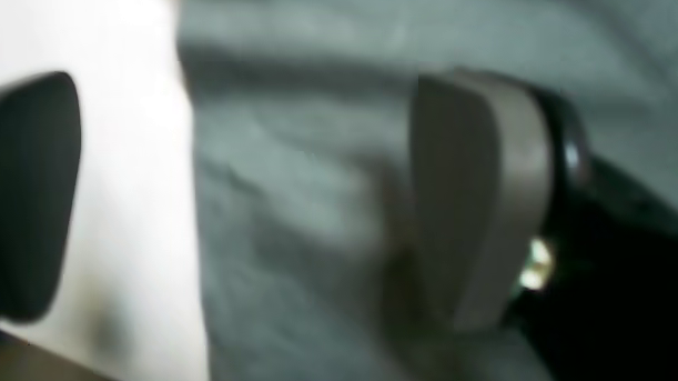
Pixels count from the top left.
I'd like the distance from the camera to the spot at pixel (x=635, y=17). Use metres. 0.140 metres
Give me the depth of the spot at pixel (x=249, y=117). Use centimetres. 16.7 centimetres
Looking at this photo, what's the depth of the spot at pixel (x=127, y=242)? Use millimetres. 188 millimetres
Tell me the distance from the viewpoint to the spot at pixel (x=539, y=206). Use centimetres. 7.7 centimetres
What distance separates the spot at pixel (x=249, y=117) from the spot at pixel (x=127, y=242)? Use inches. 2.4 inches
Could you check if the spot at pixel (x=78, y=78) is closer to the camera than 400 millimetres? yep
